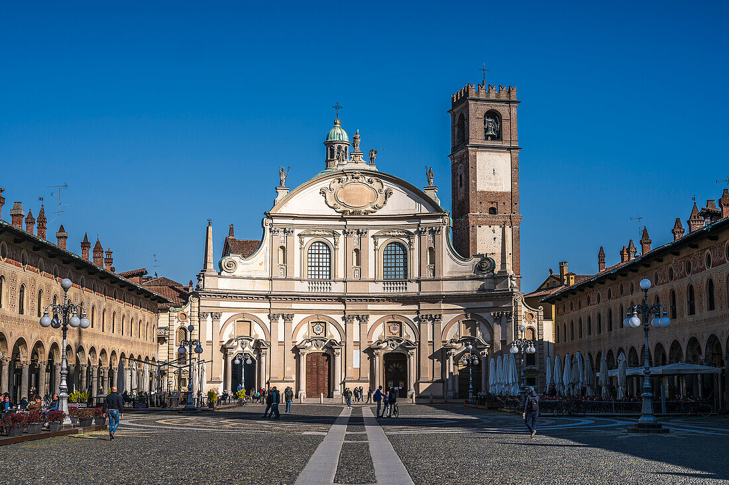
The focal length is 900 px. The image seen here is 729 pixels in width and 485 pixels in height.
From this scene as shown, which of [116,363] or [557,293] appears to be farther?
[557,293]

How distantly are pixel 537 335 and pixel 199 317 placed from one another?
906 inches

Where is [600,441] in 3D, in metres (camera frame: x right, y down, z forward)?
(5.65, 4.76, 21.56)

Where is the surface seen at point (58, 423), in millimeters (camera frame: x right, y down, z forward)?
(-8055, 4773, 23766)

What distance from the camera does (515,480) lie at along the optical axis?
46.1 feet

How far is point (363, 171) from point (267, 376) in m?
15.3

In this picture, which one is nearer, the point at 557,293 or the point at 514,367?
the point at 514,367

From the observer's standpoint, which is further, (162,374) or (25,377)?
(162,374)

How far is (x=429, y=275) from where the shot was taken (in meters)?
61.6

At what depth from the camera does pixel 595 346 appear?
178 feet

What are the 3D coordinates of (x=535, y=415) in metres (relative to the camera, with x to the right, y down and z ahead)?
(4.52, 4.59, 23.89)

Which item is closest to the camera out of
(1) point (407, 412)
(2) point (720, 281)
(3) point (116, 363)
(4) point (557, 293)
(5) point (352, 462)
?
(5) point (352, 462)

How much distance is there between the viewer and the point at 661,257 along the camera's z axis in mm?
42969

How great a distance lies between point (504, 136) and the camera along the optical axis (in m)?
69.6

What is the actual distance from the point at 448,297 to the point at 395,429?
32.7 metres

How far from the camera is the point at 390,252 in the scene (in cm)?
6222

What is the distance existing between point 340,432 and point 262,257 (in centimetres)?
3563

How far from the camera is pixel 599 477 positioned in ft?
46.6

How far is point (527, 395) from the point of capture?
24.1m

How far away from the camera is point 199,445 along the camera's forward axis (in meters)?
20.8

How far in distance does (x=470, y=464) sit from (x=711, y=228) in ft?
74.3

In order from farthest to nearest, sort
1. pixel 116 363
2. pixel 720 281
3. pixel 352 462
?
pixel 116 363 > pixel 720 281 > pixel 352 462

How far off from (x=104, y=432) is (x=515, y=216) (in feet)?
154
